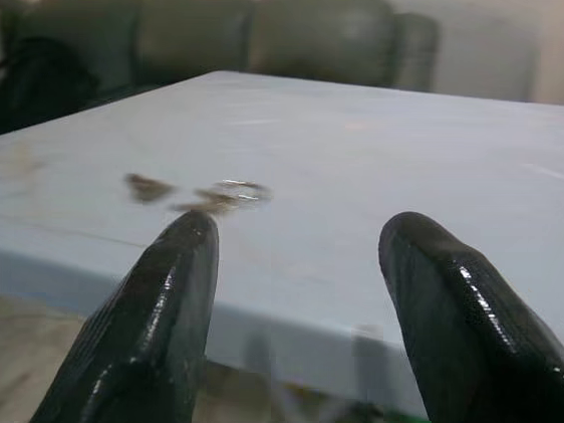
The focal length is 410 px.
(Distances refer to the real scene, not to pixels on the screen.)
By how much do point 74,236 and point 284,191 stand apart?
15.5 cm

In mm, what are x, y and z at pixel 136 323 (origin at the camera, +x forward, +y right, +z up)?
(60, -21, -16)

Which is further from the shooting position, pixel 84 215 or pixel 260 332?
pixel 84 215

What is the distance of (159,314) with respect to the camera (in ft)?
0.201

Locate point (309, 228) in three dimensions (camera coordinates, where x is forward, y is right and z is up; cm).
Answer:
(27.2, 1.8, -1.1)

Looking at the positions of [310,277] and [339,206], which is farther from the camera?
[339,206]

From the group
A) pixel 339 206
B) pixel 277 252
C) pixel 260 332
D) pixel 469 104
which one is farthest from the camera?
pixel 469 104

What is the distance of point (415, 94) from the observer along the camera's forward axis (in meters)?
0.777

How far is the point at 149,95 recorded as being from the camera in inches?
26.67

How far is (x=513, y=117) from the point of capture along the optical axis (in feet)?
2.167

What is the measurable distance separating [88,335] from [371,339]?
0.144m

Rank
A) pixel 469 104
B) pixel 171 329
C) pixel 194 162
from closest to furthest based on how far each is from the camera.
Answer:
pixel 171 329, pixel 194 162, pixel 469 104

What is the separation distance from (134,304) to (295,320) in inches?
5.31

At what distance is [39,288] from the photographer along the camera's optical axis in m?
0.230

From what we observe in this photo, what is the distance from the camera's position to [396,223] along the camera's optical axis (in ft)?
0.331

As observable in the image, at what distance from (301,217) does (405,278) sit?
19.8 cm

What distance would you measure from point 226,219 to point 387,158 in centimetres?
21.5

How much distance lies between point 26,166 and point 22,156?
3.3 cm

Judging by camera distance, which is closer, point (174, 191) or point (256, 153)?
point (174, 191)

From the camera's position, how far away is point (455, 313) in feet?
0.224

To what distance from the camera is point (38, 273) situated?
22.6 cm

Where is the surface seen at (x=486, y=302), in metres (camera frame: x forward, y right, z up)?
(0.065, 0.032, -0.014)

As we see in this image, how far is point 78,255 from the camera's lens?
0.750ft
